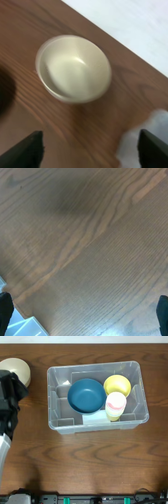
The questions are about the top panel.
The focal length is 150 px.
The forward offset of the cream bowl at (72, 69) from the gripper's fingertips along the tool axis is 0.320 m.
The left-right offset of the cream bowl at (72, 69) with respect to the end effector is 0.040 m left.
